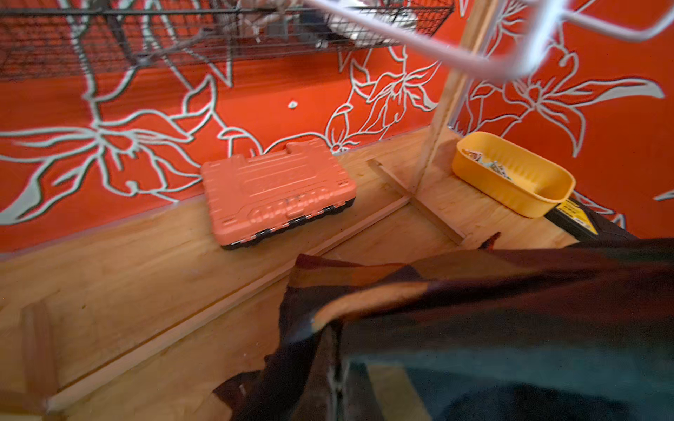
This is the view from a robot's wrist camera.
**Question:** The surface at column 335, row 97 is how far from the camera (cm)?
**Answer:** approx. 56.2 centimeters

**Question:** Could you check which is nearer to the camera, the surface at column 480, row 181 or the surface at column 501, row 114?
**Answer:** the surface at column 480, row 181

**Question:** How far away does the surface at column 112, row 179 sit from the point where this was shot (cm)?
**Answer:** approx. 41.3 centimeters

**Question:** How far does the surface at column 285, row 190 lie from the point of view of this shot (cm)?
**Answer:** approx. 44.2 centimeters

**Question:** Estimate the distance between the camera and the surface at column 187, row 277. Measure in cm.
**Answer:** approx. 37.4 centimeters

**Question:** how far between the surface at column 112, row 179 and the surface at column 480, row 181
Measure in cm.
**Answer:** approx. 75.3 centimeters

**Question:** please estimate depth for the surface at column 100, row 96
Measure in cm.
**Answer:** approx. 34.5 centimeters

